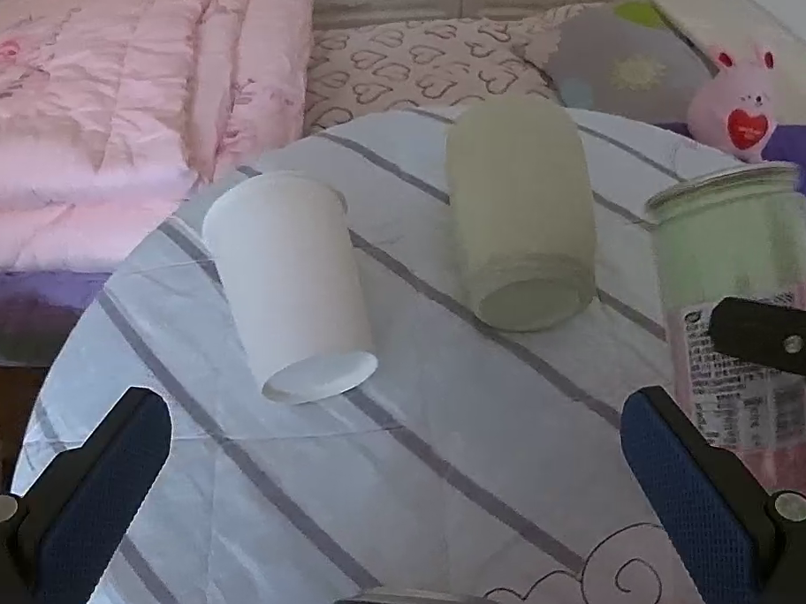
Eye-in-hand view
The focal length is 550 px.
Q: Locate a striped tablecloth and estimate the distance from the camera (millimetres).
A: 449,494, 207 millimeters
Q: Does this frame include the white paper cup?
A: yes
Q: Where in the image can you see the frosted pale-green cup?
A: 524,220
Q: Give a pixel on the folded pink quilt, and its distance along the optical axis in millimetres.
A: 87,114, 716 millimeters
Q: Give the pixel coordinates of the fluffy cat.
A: I don't see the fluffy cat anywhere in the frame.
